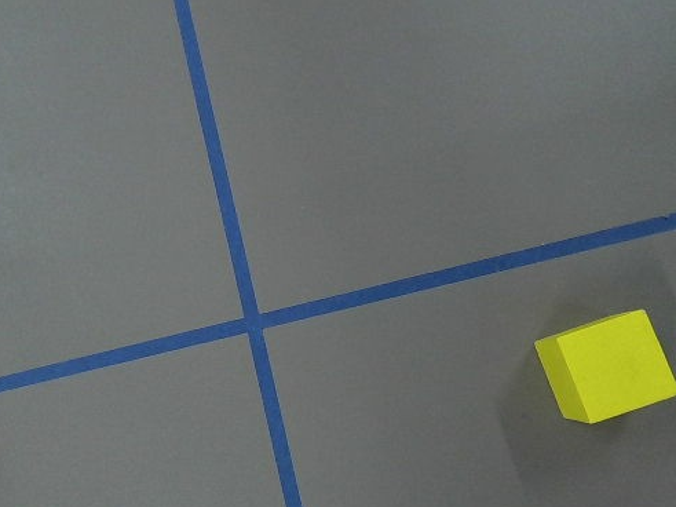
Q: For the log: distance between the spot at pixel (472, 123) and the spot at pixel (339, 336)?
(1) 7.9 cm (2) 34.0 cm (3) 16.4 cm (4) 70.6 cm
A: (3)
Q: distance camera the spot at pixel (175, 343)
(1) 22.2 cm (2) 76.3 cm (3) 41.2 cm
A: (3)
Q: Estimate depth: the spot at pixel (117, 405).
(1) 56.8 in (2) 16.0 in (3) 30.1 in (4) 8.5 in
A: (2)
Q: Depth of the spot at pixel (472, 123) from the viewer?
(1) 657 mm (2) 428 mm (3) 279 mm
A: (2)
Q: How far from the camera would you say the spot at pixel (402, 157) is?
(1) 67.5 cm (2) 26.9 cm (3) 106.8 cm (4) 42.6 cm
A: (4)
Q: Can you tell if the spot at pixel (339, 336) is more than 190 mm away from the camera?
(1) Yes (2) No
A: (1)
